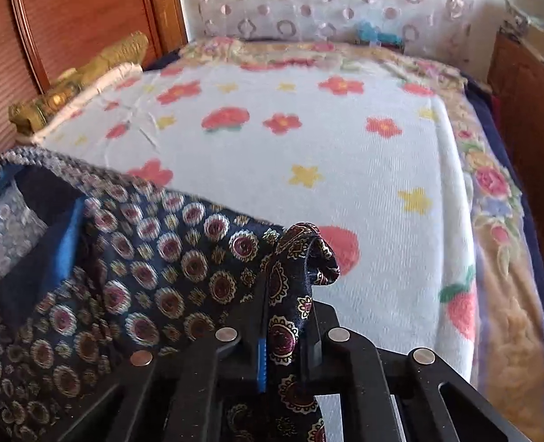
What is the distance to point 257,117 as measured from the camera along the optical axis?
260 millimetres

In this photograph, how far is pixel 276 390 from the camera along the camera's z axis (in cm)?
7.4

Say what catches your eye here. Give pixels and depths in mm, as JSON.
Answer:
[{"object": "white blanket", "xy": [327, 157], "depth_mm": 209}]

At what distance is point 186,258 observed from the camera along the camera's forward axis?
0.14 meters

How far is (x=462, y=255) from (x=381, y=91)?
0.22m

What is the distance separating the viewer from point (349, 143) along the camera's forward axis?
218 millimetres

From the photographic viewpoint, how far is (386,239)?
153mm

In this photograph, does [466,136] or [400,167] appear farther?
[466,136]

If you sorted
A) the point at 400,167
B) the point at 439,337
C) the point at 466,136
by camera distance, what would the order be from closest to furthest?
the point at 439,337 → the point at 400,167 → the point at 466,136

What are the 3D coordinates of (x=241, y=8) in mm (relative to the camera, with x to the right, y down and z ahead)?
(-244, -1553, 1618)

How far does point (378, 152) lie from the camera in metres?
0.21

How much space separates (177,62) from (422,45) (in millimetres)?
1495

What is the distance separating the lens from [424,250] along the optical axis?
14.3 centimetres

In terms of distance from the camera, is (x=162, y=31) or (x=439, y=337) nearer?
(x=439, y=337)

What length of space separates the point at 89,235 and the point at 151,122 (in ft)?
0.67

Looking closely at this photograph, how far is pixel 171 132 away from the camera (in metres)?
0.26

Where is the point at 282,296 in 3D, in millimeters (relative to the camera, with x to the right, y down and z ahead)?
(3, 25, 90)

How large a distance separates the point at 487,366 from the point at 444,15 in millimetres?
1894
